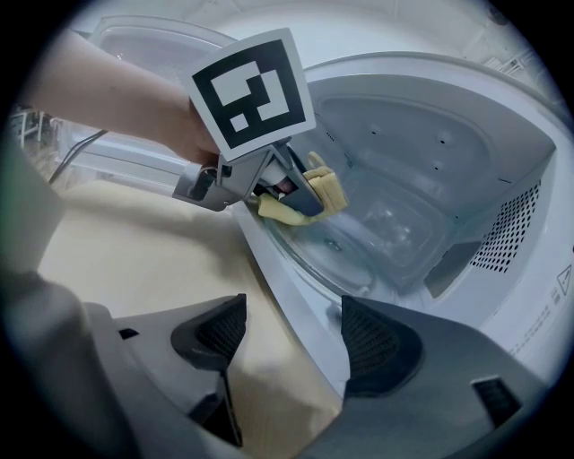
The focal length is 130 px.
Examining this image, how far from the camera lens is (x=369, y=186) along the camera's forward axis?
30.1 centimetres

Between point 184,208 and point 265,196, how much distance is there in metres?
0.142

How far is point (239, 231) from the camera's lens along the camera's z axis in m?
0.205

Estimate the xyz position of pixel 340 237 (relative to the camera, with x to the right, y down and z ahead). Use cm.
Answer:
(10.7, 1.7, 27.5)

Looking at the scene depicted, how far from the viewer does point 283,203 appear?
14.9 centimetres

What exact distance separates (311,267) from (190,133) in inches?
7.02

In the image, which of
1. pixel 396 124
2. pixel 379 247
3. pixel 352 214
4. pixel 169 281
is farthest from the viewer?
pixel 352 214

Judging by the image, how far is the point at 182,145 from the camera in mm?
103

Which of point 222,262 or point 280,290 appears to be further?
point 222,262

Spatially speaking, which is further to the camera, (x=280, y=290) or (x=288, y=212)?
(x=288, y=212)

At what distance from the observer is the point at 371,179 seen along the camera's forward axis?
0.970ft

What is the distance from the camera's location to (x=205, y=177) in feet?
0.417

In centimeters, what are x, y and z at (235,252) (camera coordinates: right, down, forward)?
(-7.0, 3.0, 16.8)

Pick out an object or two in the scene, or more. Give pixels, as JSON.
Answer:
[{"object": "round glass turntable plate", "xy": [360, 252]}]

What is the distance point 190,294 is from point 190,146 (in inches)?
5.57

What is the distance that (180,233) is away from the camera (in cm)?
14.2

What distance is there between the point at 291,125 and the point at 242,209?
122mm

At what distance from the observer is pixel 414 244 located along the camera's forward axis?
0.221 m
